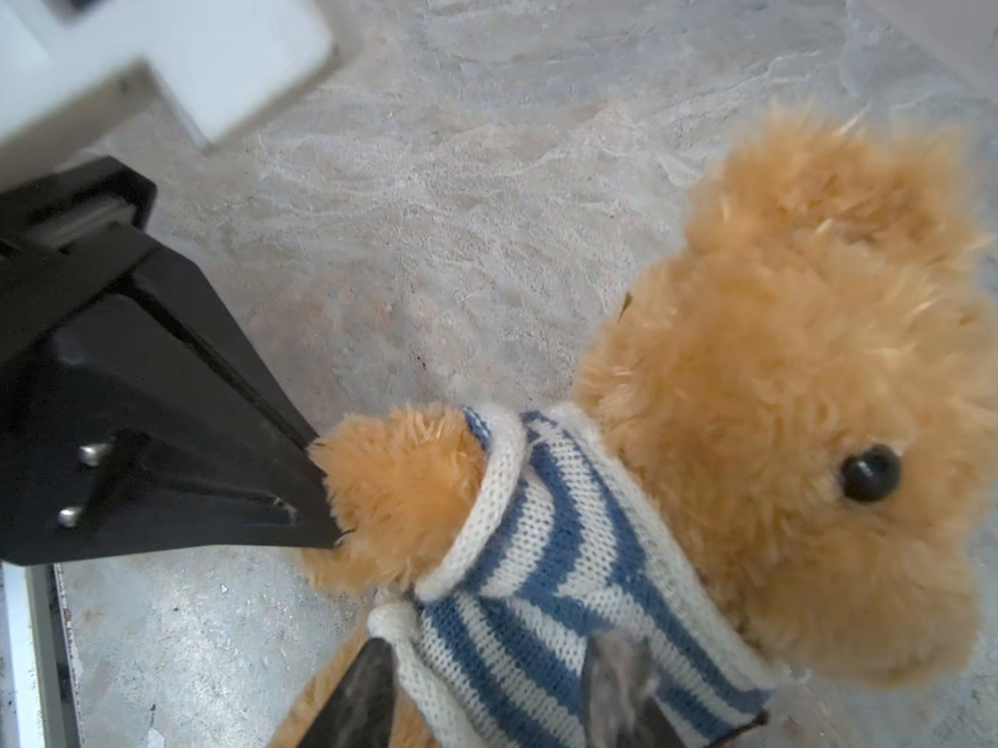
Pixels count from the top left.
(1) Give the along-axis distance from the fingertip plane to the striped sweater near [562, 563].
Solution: Approx. 0.029 m.
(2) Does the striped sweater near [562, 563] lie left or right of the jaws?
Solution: Looks like right.
